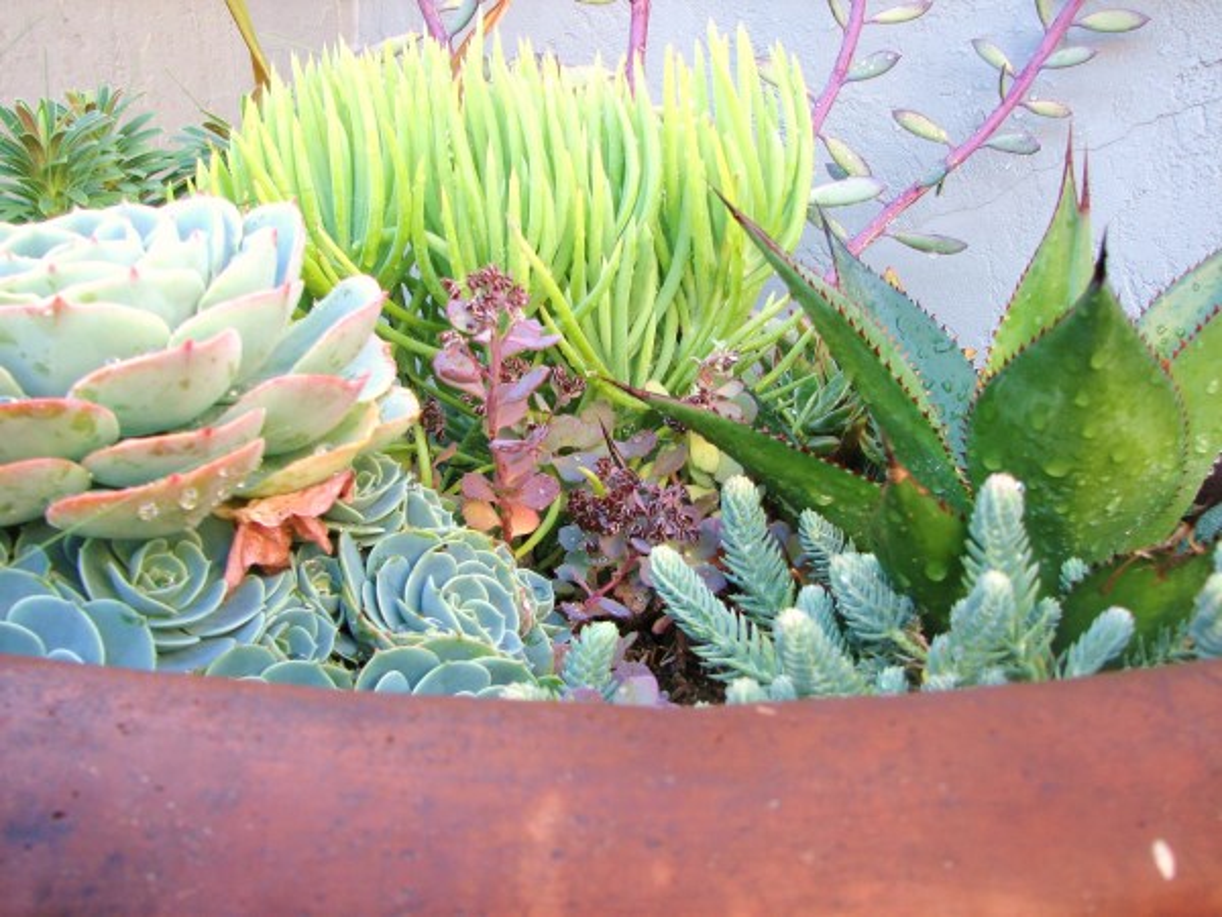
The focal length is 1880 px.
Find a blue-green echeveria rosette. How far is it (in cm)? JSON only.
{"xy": [447, 594], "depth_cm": 67.5}
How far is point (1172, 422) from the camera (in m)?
0.609
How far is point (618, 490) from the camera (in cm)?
79.6
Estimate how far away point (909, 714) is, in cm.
46.9
